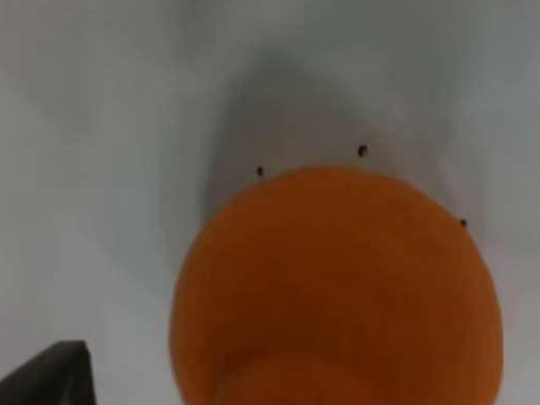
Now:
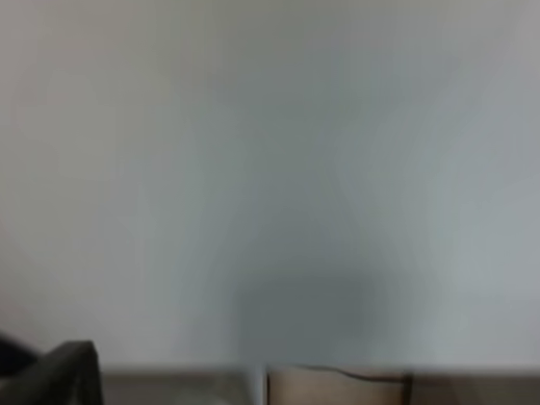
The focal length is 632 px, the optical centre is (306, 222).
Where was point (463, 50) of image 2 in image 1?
out of view
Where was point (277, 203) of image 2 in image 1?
out of view
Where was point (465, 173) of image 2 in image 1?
out of view
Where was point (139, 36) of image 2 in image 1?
out of view
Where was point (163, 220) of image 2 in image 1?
out of view
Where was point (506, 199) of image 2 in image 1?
out of view
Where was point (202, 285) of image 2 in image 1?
out of view
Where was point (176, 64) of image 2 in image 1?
out of view
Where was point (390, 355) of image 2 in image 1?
out of view
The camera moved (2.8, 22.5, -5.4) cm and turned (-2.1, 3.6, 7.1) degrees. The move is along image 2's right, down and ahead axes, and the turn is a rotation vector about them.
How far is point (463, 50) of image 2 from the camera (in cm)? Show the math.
In image 1: out of view, so can't triangulate
Depth ≈ 27.4 cm
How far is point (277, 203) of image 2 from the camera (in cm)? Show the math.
In image 1: out of view, so can't triangulate
Depth ≈ 29.0 cm
